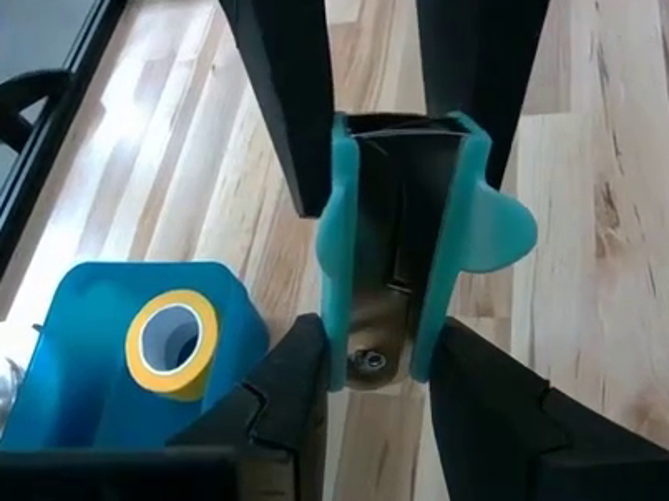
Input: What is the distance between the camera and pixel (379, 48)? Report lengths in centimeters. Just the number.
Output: 43.5
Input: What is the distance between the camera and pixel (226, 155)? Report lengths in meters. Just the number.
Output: 0.434
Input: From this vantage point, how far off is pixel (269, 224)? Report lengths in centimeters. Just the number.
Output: 38.7
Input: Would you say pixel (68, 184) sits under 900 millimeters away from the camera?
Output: yes
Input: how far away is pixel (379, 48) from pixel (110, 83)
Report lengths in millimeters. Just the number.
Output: 275
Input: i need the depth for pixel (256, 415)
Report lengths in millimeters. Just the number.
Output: 66
